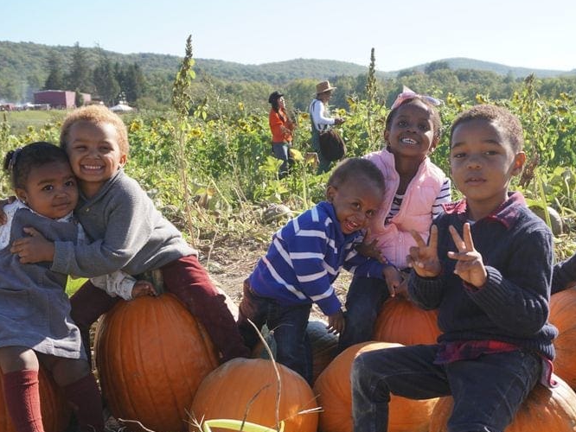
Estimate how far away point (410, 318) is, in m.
3.482
